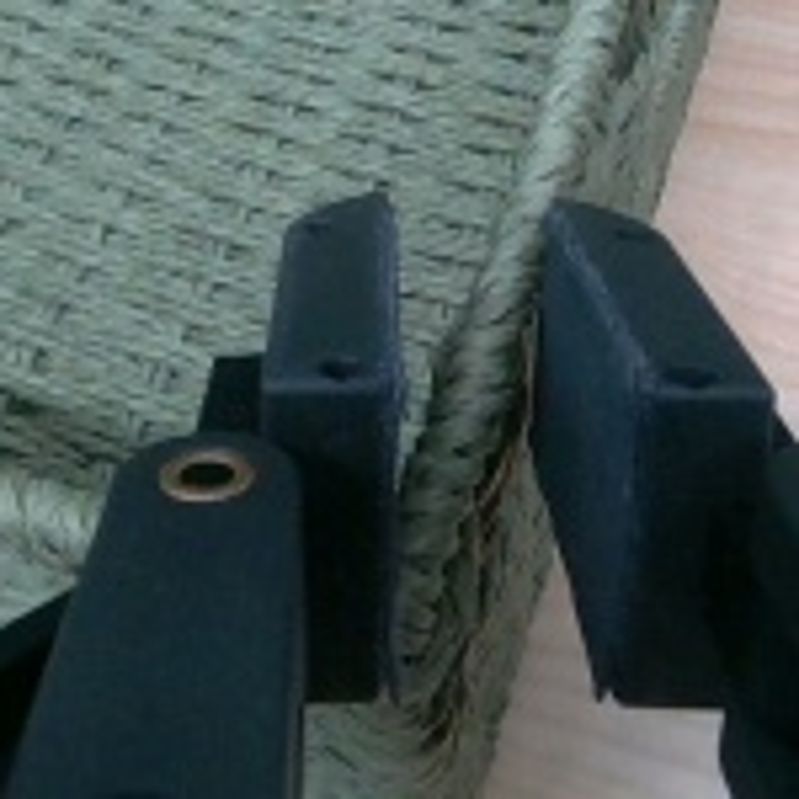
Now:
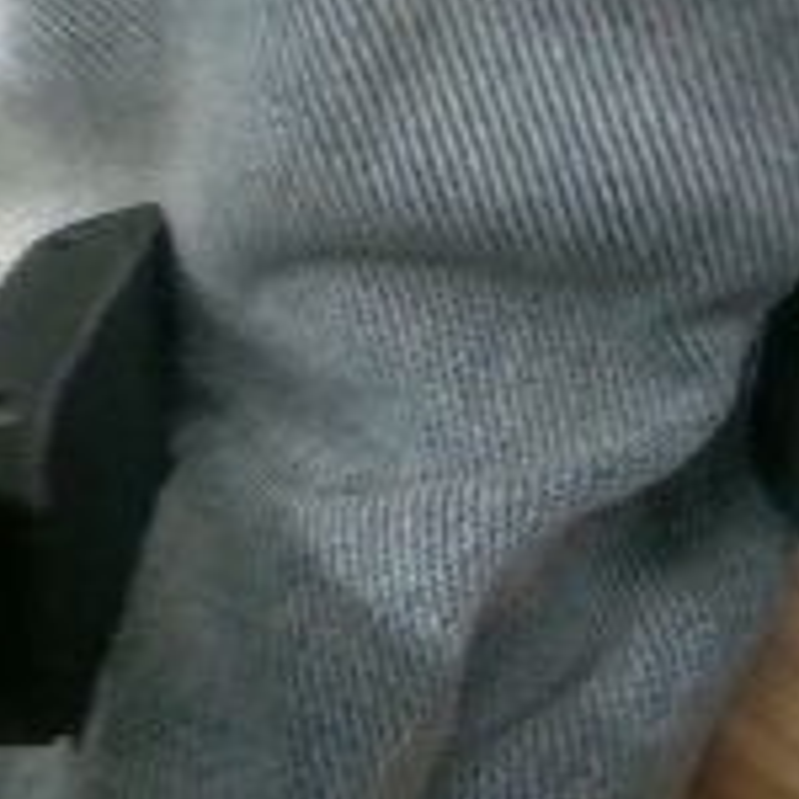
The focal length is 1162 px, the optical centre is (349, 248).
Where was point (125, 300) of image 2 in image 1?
on the gripper
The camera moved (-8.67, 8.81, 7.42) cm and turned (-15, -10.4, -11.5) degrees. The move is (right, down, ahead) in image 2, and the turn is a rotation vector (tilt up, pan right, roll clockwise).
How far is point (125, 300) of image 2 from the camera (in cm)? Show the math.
Same point in image 1: it moves with the camera, so can't triangulate
Estimated depth ≈ 8.4 cm
